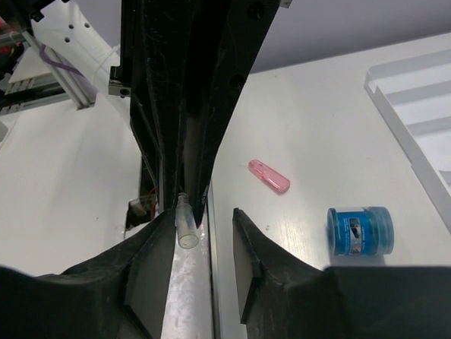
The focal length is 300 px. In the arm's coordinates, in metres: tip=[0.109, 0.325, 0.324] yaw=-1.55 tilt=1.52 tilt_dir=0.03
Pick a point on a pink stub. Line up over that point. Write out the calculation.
Pink stub: at (278, 182)
Where the gripper would land: (257, 330)
Error right in the image ≈ 0.054 m
Error up in the image ≈ 0.220 m
Image right, in the arm's axes = (cos(yaw), sin(yaw)) = (cos(-1.55), sin(-1.55)) = (0.021, -1.000)
Image up, in the arm's axes = (-sin(yaw), cos(yaw)) = (1.000, 0.021)
Move = error right × image right + error up × image up = 0.054 × (0.021, -1.000) + 0.220 × (1.000, 0.021) = (0.221, -0.049) m
New position = tip + move = (0.109, 0.325) + (0.221, -0.049) = (0.330, 0.276) m
Distance to move = √(0.221² + (-0.049)²) = 0.226 m
Lined up to begin with (within 0.02 m)? 0.226 ≥ 0.02, so no
